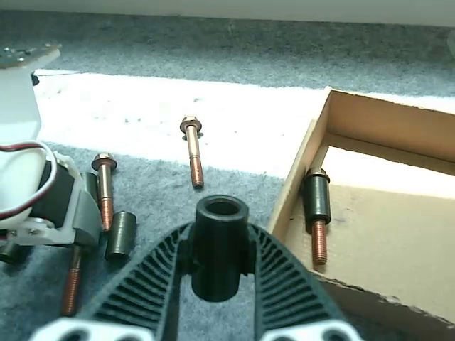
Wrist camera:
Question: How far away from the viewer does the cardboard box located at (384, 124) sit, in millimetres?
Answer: about 265 millimetres

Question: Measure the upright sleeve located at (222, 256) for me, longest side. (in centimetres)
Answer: about 3.8 centimetres

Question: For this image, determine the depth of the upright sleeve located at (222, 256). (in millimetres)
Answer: about 107 millimetres

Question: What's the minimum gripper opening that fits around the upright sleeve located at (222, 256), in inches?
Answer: about 0.8 inches

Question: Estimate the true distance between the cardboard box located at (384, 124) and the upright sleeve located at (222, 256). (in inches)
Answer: about 8.4 inches

